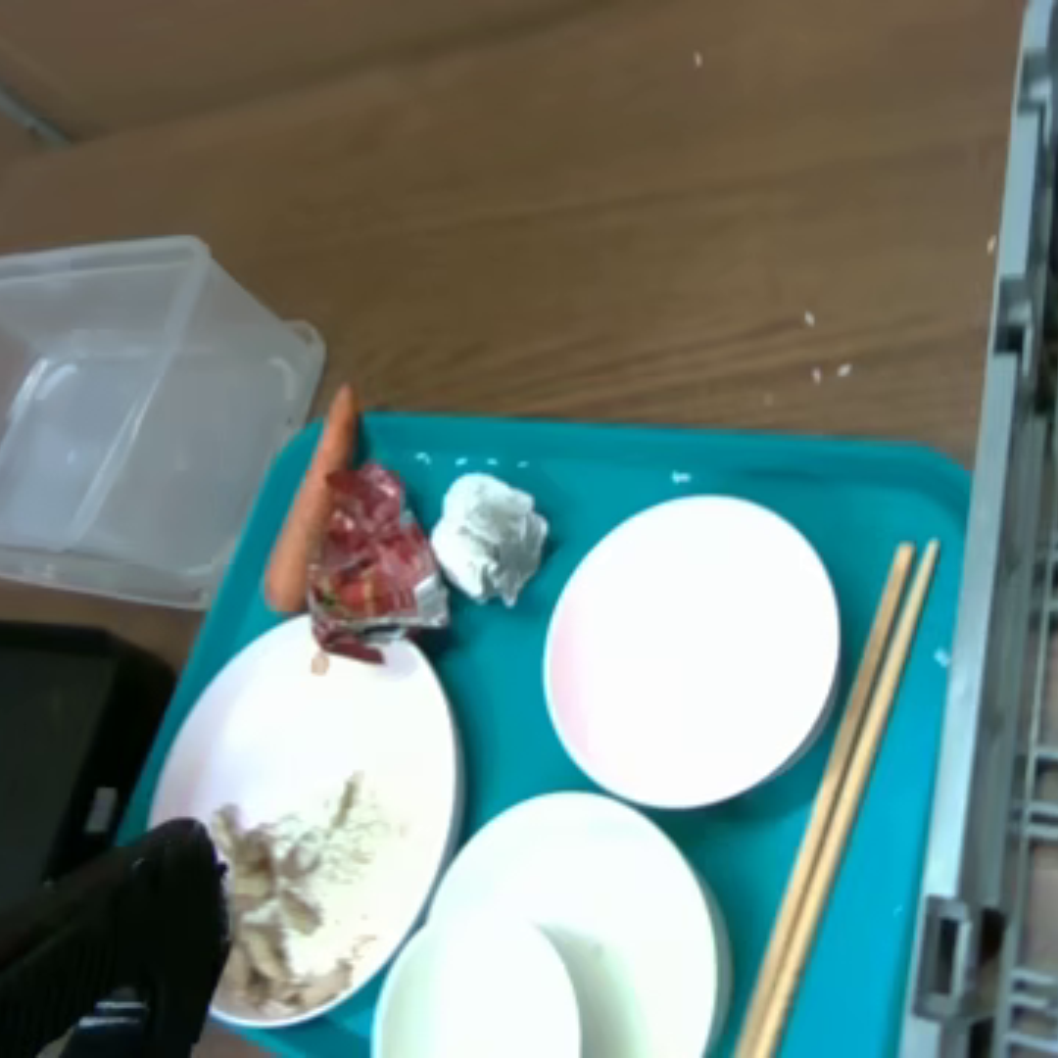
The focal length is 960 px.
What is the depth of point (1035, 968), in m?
0.307
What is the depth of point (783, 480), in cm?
42.4
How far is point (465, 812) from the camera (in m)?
0.426
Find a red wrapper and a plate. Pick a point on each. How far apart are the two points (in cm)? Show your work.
Red wrapper: at (377, 589), depth ~ 47.0 cm
Plate: at (301, 721), depth ~ 48.5 cm
Offset across the image ~ 8.2 cm
Depth offset = 48.5 - 47.0 = 1.5 cm
Straight-line distance = sqrt(offset across the image**2 + depth offset**2) = sqrt(8.2**2 + 1.5**2) = 8.3 cm
